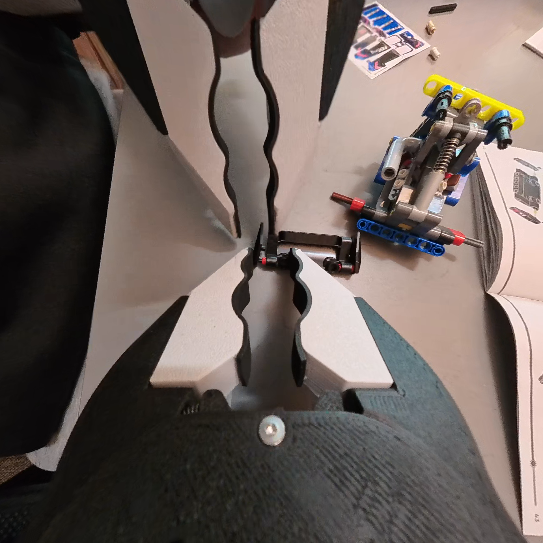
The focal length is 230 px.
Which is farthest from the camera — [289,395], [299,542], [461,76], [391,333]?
[461,76]

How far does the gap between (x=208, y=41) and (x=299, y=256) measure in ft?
0.302

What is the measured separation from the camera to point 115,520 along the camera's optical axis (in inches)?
1.51

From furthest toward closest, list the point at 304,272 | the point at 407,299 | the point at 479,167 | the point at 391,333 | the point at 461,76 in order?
the point at 461,76
the point at 479,167
the point at 407,299
the point at 304,272
the point at 391,333

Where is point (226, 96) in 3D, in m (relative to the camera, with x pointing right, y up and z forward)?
(-0.038, 0.148, 0.193)

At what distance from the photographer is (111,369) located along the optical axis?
0.066m

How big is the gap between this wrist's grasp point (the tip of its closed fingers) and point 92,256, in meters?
0.128

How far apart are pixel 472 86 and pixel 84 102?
0.341m

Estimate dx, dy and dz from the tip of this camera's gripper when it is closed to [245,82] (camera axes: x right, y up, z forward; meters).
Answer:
(-0.023, 0.150, 0.046)

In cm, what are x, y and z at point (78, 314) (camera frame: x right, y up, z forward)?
(-13.3, -2.9, 15.7)

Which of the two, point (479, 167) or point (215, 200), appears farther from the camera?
point (479, 167)

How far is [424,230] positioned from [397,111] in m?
0.134

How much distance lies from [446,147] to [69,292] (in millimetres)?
244

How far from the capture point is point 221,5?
0.100m

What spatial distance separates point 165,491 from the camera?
0.135ft

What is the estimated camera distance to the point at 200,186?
11.7cm

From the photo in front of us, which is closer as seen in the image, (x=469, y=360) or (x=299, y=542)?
(x=299, y=542)

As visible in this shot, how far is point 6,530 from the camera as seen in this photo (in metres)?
0.129

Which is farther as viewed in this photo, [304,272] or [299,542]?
[304,272]

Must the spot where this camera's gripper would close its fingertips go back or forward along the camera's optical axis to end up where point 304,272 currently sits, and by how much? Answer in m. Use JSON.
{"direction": "back", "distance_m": 0.045}

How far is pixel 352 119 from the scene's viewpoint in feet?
0.640

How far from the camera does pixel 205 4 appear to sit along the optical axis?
0.324 ft

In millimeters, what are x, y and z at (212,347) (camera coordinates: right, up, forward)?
(-19, -24, 72)

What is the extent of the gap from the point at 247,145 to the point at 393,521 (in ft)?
0.671

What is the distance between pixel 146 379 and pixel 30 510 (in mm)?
169

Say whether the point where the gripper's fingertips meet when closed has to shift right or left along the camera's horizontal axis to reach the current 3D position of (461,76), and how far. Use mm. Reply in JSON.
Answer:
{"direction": "right", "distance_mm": 182}

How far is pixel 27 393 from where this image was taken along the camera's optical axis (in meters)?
0.141
